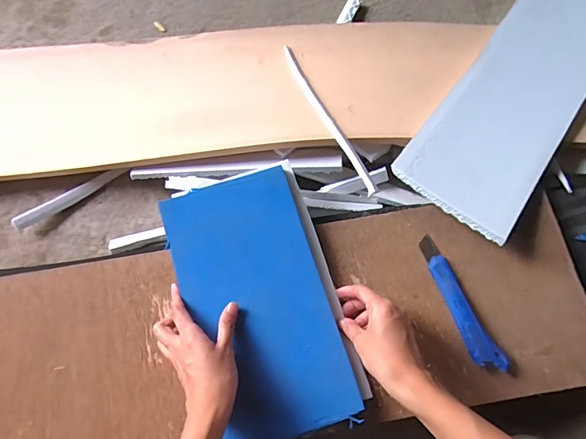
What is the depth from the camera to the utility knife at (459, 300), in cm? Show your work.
Edge pixels: (420, 241), (503, 371)
True size across the line of sight ≈ 17.4 cm
Size in the image = √((503 − 420)² + (371 − 241)²) = 154 px
Focal length ≈ 420 px
Depth = focal length × true size ÷ size in the image = 420 × 17.4 ÷ 154 = 47.5 cm
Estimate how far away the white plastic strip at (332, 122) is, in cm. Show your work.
Edge pixels: (283, 49), (374, 193)
True size across the line of sight ≈ 22.5 cm
Size in the image = √((374 − 283)² + (193 − 49)²) = 170 px
Depth = focal length × true size ÷ size in the image = 420 × 22.5 ÷ 170 = 55.6 cm
